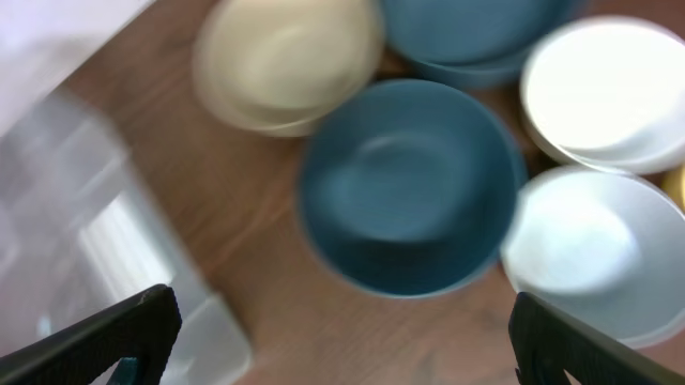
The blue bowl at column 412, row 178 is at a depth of 32.0 centimeters.
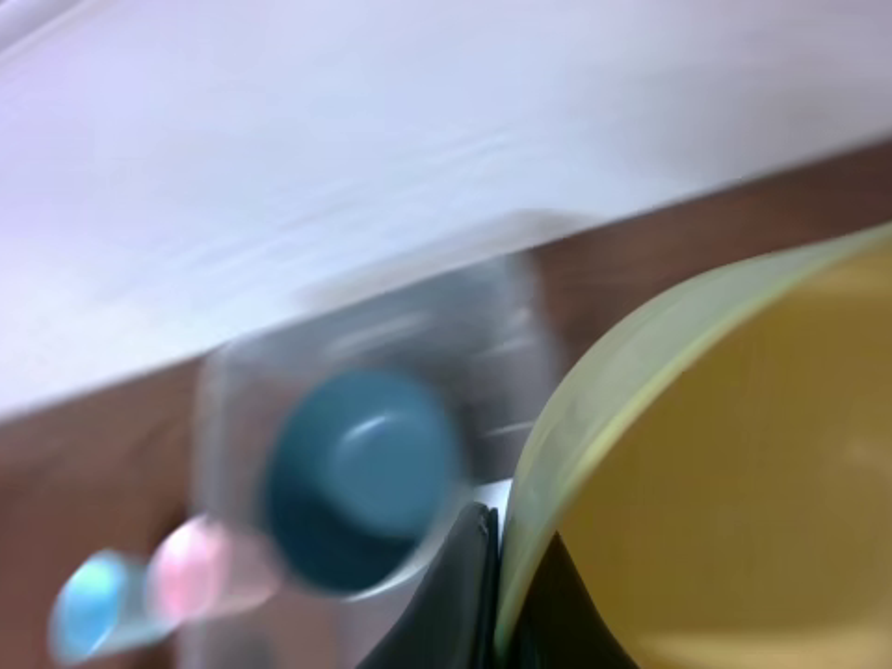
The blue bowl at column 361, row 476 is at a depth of 50.2 centimeters.
